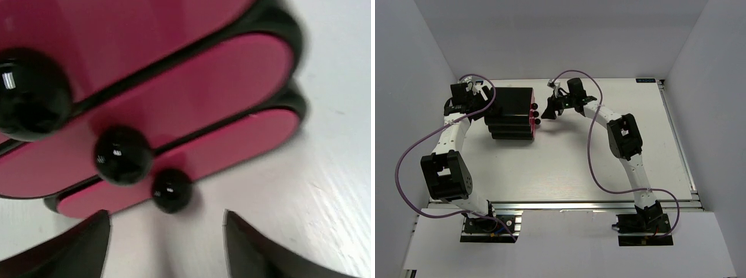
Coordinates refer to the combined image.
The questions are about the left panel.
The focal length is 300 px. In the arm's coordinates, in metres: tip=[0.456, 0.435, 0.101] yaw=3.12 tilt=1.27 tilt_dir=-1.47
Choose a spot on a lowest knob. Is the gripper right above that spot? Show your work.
Lowest knob: at (170, 191)
Spot straight below the gripper: (208, 241)
Offset right in the picture ≈ -0.015 m
Offset up in the picture ≈ 0.028 m
Picture right, in the arm's axes = (cos(yaw), sin(yaw)) = (cos(3.12), sin(3.12)) = (-1.000, 0.022)
Picture up, in the arm's axes = (-sin(yaw), cos(yaw)) = (-0.022, -1.000)
Move = offset right * picture right + offset up * picture up = -0.015 * (-1.000, 0.022) + 0.028 * (-0.022, -1.000) = (0.014, -0.028) m
Goal = tip + move = (0.456, 0.435) + (0.014, -0.028) = (0.470, 0.407) m
Distance to move = sqrt(0.014^2 + (-0.028)^2) = 0.031 m
Lined up (within 0.02 m)? 0.031 >= 0.02, so no
